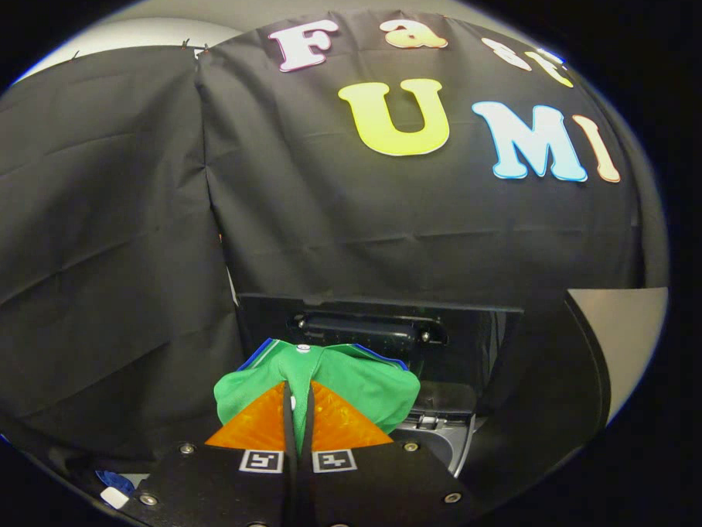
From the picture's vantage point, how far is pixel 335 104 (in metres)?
0.64

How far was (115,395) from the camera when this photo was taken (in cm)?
36.7

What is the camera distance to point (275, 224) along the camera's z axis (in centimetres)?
72.6

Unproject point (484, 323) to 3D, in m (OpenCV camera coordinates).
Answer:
(0.146, 0.069, 0.238)

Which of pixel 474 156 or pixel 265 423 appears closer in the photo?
pixel 265 423

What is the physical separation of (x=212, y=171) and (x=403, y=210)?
0.59 metres

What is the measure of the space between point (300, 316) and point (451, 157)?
2.198 ft

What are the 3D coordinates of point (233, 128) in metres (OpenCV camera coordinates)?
(-0.344, -0.504, 0.630)

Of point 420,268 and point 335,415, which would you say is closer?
point 335,415

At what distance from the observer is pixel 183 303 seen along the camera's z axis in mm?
597

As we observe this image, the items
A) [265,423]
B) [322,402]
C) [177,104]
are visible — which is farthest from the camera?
[177,104]

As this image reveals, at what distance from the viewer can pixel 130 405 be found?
39.9cm

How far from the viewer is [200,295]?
0.64 m

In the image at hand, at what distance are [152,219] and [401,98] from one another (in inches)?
32.97

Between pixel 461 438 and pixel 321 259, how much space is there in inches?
25.63

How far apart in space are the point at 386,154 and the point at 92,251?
86.0cm

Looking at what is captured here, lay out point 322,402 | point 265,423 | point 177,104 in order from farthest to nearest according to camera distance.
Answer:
point 177,104, point 322,402, point 265,423

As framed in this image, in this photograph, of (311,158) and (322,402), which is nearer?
(322,402)

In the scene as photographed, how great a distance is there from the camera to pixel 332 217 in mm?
739

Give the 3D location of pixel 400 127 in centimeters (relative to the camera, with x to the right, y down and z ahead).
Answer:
(17.0, -46.7, 65.1)

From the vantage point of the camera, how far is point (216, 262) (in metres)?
0.68

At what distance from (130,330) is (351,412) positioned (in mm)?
688

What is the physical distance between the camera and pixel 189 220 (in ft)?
2.00
